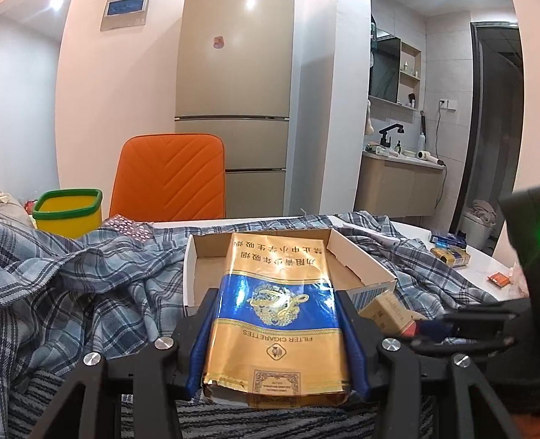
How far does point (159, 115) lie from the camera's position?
4.556 ft

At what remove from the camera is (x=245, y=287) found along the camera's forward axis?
0.344ft

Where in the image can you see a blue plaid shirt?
(48, 284)

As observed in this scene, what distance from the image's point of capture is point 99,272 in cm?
25.0

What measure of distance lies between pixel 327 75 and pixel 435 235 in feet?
3.596

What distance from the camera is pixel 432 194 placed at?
165.0 cm

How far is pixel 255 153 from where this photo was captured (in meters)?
1.142

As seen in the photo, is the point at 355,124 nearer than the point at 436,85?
Yes

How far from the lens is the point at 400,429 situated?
39mm

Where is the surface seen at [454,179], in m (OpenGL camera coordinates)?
(1.472, 0.340, -1.633)

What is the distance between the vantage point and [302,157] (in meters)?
1.612

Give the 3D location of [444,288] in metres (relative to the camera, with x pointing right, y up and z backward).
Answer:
(0.263, -0.101, -0.309)

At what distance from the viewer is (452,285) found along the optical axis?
12.21 inches

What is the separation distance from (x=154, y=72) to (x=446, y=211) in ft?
7.767

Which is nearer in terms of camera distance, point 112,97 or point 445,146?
point 112,97

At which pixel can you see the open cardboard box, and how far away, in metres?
(363, 271), 0.340 metres

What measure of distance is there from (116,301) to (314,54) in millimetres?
1615

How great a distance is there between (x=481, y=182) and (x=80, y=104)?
11.874ft

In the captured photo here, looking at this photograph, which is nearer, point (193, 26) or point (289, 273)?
point (289, 273)
